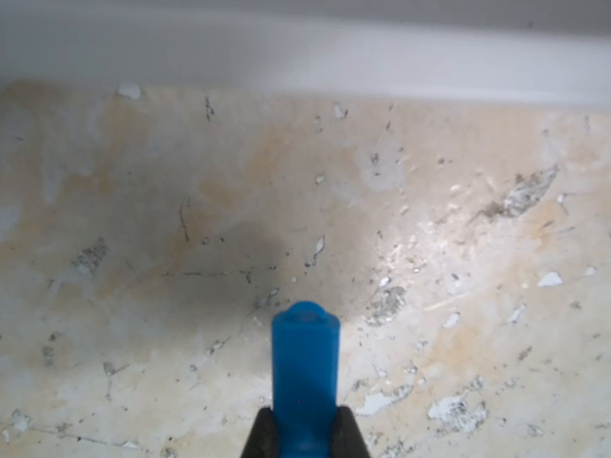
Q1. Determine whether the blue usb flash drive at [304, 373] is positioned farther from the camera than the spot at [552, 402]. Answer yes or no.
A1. No.

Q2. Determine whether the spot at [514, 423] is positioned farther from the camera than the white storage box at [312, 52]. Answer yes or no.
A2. Yes.

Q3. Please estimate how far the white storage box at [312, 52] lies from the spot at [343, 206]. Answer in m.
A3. Roughly 0.04 m.

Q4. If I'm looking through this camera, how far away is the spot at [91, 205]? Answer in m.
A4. Somewhere near 0.11 m.

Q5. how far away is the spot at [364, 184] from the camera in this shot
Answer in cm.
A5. 10 cm, roughly.

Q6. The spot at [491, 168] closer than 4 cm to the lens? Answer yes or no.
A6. No.

